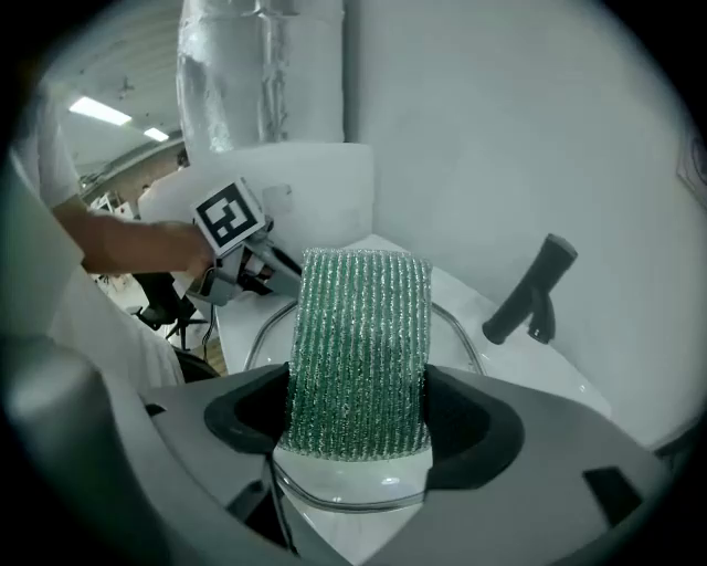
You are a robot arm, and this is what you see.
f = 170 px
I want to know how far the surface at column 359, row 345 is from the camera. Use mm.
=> 77 millimeters
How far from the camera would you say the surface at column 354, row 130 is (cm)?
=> 36.7 centimeters
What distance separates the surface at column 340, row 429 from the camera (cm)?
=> 6.1 centimeters
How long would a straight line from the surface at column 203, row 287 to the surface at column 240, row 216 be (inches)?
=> 4.2 inches
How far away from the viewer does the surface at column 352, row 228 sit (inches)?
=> 17.5 inches
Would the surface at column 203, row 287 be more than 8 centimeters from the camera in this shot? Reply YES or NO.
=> YES
